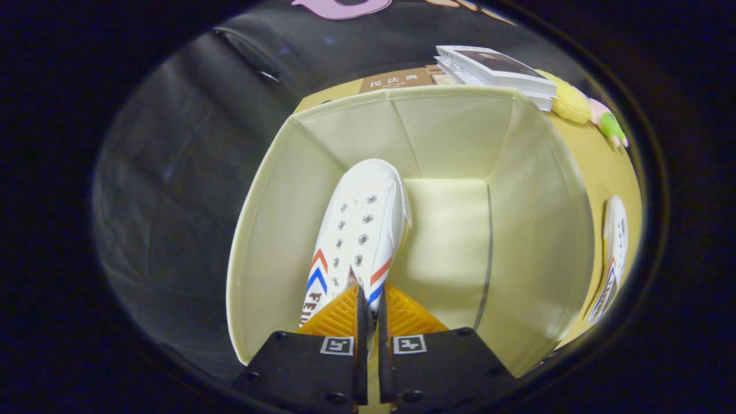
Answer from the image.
between the point at column 359, row 141 and the point at column 441, row 101 which is further from camera
Answer:
The point at column 359, row 141, I'd say.
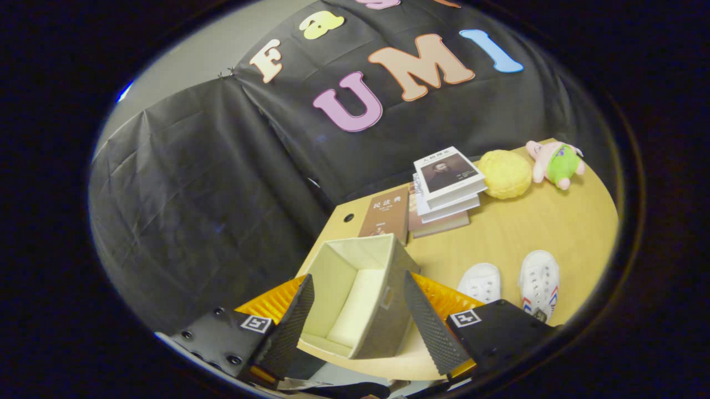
between the point at column 322, row 172 and the point at column 232, row 160 which is further from camera
Answer:
The point at column 322, row 172, I'd say.
